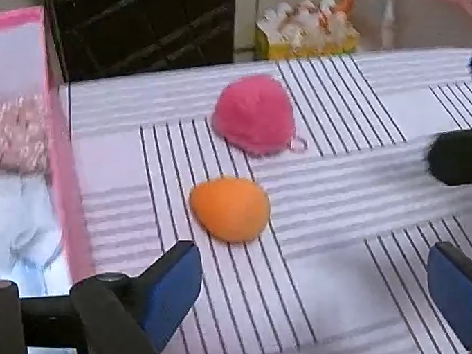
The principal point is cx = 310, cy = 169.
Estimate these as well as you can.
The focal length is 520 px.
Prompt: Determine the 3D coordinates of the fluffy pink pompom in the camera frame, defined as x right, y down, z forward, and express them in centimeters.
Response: (-3.8, -1.2, 35.4)

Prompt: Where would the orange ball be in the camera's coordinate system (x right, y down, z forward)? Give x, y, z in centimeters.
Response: (-4.7, 4.5, 29.8)

